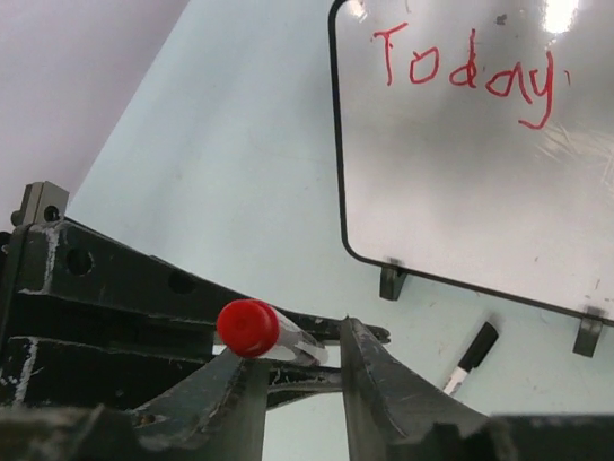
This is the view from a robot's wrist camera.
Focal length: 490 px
Suppose a toss meant for the red marker near 259,332 hit the word near 461,78 instead. Did it go wide to the right or left of the target, as seen by the camera?
right
If you cropped inward from the right edge of this photo, which would be cut off first, the word near 461,78 or the red marker near 259,332?
the word
Would the test x < width / 2 evaluate to true for the small whiteboard near 561,124?
no
